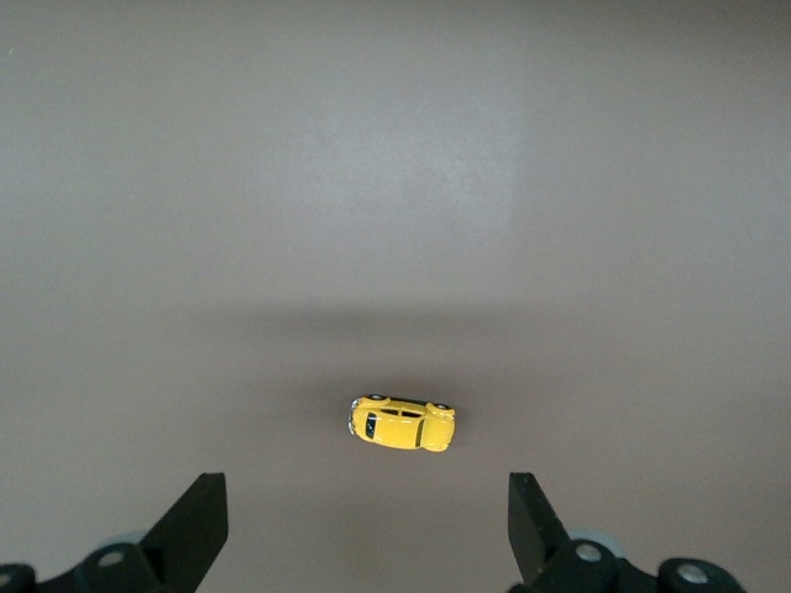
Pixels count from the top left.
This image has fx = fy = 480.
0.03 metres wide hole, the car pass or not no
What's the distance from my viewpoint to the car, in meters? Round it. The camera is 0.47 metres from the car.
